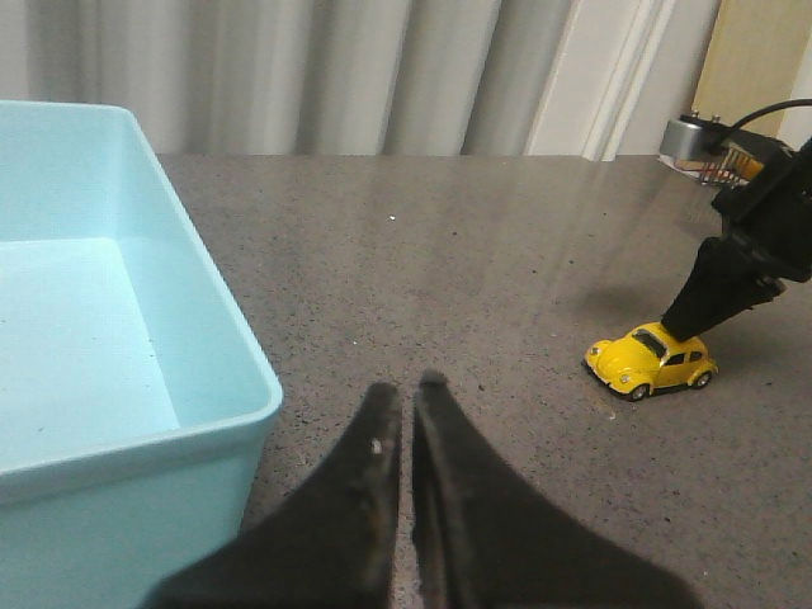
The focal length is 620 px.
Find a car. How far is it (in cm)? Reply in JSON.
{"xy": [647, 362], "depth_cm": 44.5}
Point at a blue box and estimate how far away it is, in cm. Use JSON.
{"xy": [142, 392], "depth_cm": 33.9}
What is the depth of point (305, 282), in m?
0.490
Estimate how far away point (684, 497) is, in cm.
38.9
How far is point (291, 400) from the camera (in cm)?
37.5
